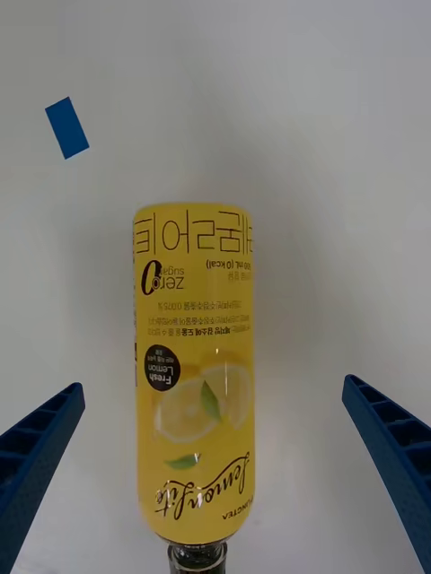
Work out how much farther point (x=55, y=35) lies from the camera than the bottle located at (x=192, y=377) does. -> 7.2 cm.
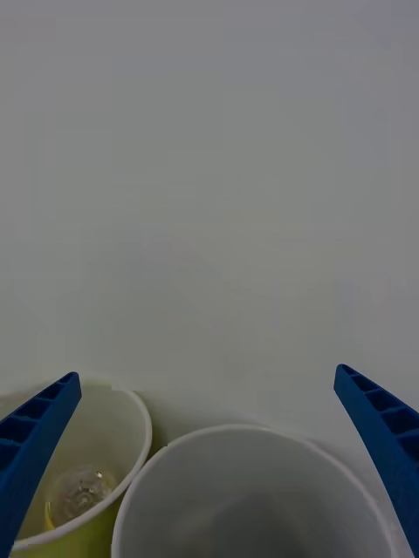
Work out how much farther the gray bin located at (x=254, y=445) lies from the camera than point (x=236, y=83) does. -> 5.9 cm.
